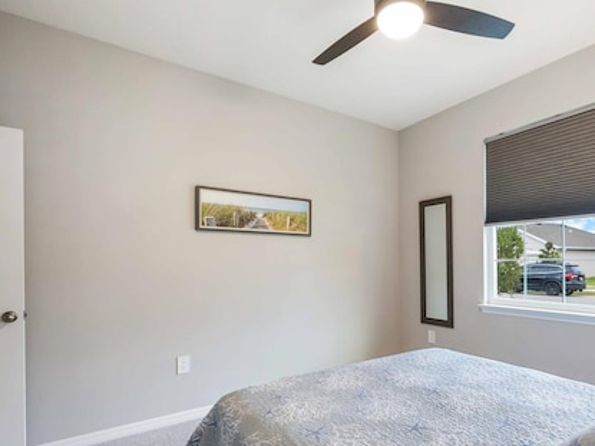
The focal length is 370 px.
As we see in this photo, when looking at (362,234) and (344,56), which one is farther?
(362,234)

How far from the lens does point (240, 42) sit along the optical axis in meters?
2.66

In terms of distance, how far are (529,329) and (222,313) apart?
2383 millimetres

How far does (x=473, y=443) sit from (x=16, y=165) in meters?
2.71

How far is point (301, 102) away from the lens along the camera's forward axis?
350 centimetres

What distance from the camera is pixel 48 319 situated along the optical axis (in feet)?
8.20

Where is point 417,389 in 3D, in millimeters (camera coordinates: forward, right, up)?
(1516, 532, -733)

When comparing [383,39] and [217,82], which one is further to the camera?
[217,82]

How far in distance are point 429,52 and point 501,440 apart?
243 cm

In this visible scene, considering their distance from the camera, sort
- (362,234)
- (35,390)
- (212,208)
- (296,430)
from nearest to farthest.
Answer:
(296,430), (35,390), (212,208), (362,234)

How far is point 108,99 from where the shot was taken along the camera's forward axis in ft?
9.14

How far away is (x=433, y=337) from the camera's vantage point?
3.39 meters

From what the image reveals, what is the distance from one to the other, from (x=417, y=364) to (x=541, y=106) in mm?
2148

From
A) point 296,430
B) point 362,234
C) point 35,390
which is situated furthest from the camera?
point 362,234

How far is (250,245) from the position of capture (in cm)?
315

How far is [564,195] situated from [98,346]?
3.37 metres

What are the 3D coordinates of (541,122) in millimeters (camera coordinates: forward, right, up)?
(2625, 1841, 753)

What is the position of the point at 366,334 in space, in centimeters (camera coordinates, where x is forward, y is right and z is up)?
(362, 71, -114)

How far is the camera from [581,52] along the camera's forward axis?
2.39m

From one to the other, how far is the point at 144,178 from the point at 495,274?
2.85 m

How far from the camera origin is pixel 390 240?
3869 millimetres

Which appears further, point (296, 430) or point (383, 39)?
point (383, 39)

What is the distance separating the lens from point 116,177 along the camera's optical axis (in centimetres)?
275
